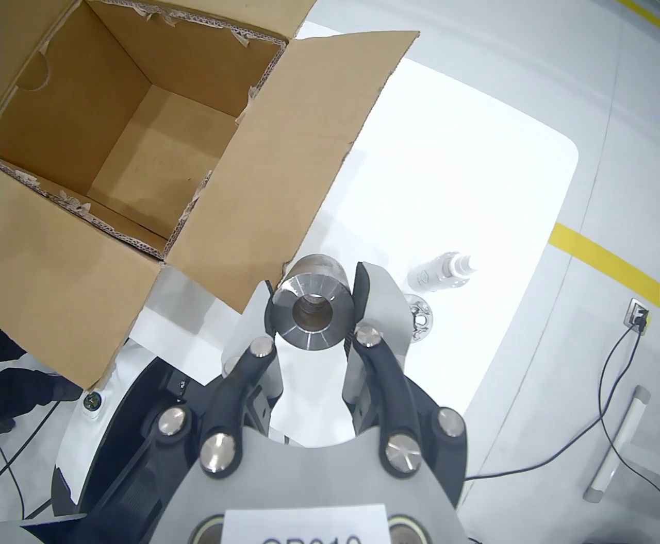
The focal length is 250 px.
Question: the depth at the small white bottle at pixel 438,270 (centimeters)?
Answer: 26.0 cm

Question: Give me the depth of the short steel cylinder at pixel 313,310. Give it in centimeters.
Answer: 12.0 cm

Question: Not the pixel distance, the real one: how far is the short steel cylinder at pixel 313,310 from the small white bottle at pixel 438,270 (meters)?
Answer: 0.191 m

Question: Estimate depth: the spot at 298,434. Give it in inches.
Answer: 13.4 in

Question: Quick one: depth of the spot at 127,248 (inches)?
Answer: 8.1 in

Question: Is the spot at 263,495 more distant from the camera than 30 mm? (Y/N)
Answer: Y

